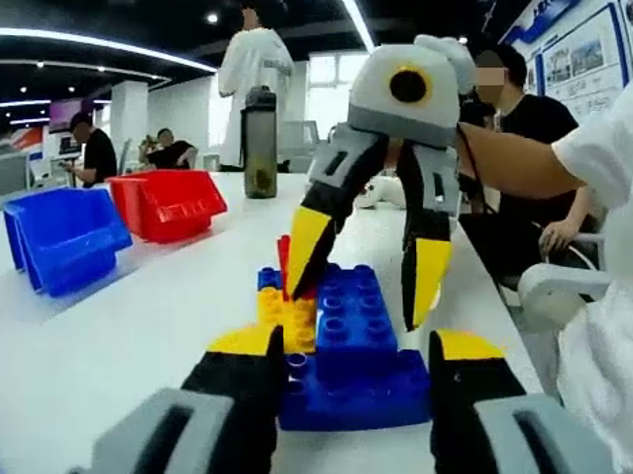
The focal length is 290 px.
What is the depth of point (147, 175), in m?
0.391
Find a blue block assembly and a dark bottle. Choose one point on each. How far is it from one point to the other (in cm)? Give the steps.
Blue block assembly: pixel (354, 373), depth ~ 10.3 cm
Dark bottle: pixel (259, 142), depth ~ 57.1 cm
Difference in the image plane ~ 26.6 cm
Depth difference = 57.1 - 10.3 = 46.8 cm
Straight-line distance = sqrt(difference in the image plane**2 + depth difference**2) = sqrt(26.6**2 + 46.8**2) = 53.8 cm
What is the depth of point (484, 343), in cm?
8.9
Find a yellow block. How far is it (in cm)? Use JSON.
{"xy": [277, 312], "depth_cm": 14.7}
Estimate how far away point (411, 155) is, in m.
0.197
